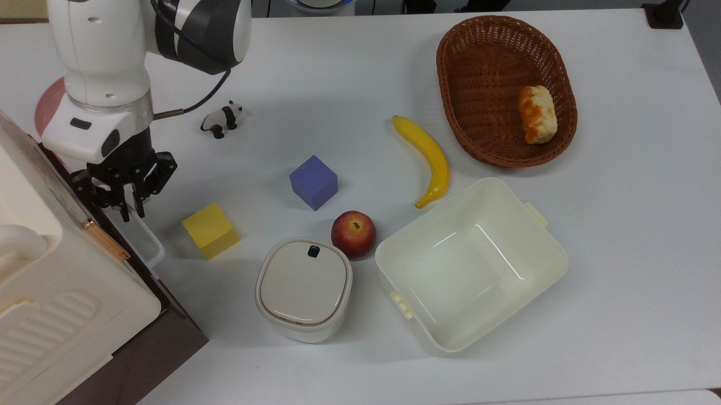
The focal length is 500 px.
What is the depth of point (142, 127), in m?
0.587
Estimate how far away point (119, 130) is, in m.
0.554
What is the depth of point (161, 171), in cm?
69.5
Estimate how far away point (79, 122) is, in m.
0.538
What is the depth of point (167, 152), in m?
0.698
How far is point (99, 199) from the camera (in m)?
0.665
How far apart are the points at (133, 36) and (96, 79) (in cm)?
5.9
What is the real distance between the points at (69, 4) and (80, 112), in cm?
12.2
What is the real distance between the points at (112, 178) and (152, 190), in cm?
6.7
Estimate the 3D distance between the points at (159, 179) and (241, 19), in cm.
26.3
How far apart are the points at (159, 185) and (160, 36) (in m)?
0.227
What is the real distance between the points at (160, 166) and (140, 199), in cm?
5.9
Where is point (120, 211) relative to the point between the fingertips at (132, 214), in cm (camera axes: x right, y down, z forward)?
-0.6, -0.4, -2.5
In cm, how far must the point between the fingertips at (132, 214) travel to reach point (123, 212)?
2.6
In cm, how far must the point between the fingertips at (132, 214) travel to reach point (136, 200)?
3.1
